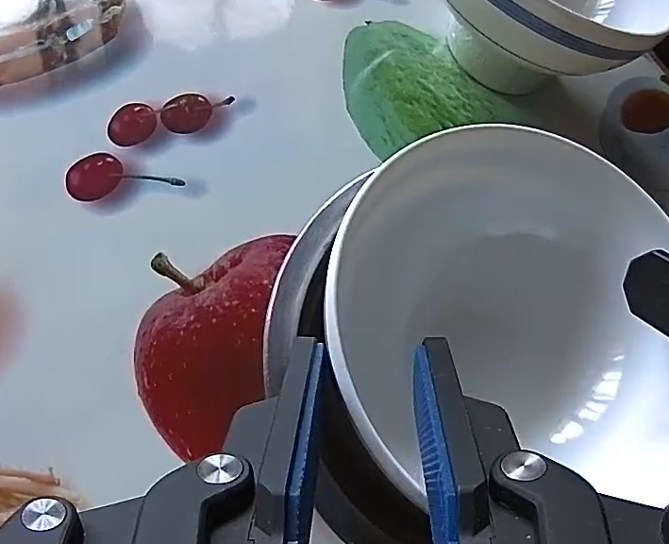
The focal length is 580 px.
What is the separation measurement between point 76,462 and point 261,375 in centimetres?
6.2

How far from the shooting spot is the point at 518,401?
0.495 ft

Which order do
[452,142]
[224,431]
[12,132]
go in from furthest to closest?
1. [12,132]
2. [224,431]
3. [452,142]

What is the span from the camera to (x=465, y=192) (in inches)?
5.68

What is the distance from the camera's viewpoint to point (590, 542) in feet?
0.205

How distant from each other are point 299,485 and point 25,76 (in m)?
0.194

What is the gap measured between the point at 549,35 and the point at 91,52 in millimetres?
175

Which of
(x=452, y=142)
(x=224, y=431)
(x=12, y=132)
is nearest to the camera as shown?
(x=452, y=142)

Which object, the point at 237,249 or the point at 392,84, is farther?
the point at 392,84

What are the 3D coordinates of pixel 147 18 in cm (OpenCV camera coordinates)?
(-8.1, -10.5, 21.9)

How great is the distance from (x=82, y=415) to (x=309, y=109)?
5.39 inches

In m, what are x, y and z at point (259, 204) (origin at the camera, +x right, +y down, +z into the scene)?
(-0.025, -0.023, 0.196)

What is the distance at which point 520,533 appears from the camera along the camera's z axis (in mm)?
70

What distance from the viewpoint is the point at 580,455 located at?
0.472 ft

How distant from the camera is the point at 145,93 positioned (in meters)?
0.204

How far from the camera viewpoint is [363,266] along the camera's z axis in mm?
128

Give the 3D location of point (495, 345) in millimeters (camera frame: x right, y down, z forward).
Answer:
(43, 20, 151)

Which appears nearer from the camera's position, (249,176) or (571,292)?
(571,292)

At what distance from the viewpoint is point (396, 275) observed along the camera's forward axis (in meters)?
0.135

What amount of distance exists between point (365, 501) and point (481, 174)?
8.5 centimetres

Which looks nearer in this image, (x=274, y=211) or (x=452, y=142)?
(x=452, y=142)

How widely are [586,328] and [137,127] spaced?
0.165 metres

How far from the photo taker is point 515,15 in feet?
0.569
